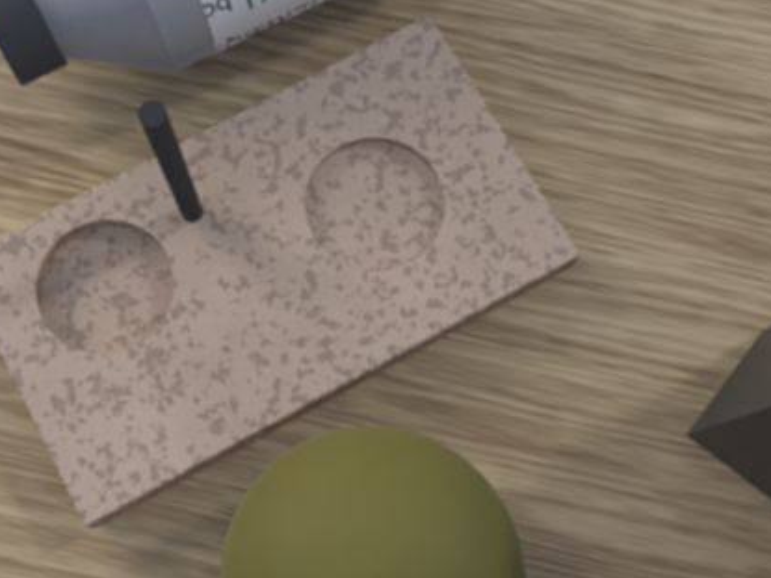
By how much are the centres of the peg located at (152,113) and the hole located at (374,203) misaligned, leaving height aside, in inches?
1.9 inches
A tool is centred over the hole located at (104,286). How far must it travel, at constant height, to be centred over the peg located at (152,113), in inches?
1.2 inches
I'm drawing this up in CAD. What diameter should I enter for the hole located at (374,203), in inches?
1.4 inches
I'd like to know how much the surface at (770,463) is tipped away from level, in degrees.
90 degrees
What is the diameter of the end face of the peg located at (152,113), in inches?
0.2 inches
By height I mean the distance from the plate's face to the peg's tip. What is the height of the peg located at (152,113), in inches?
2.6 inches
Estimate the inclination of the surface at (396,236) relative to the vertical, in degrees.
90 degrees
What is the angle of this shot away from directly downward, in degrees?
14 degrees
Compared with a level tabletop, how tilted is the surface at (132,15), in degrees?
61 degrees
